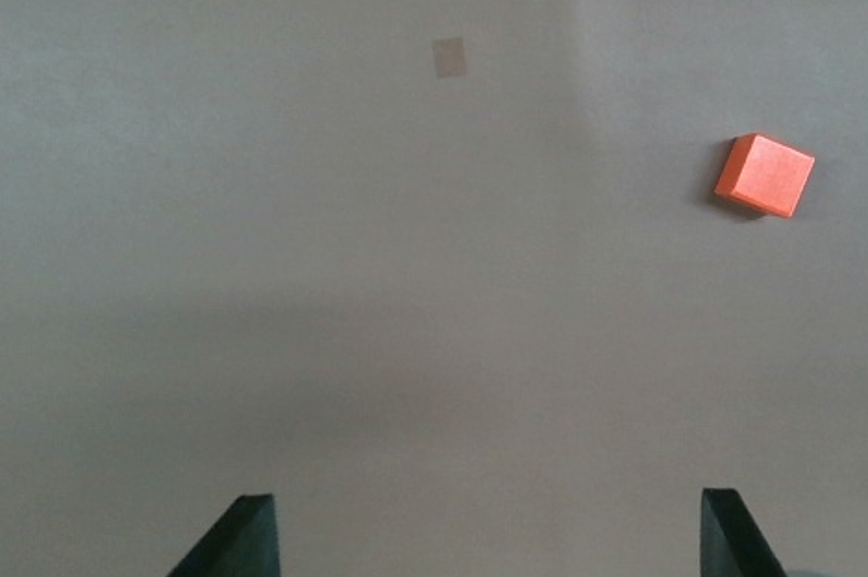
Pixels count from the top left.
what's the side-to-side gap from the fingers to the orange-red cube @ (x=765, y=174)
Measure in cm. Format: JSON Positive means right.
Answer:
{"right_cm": 17.6}
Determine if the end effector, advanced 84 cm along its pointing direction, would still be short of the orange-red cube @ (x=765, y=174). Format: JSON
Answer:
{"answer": false}
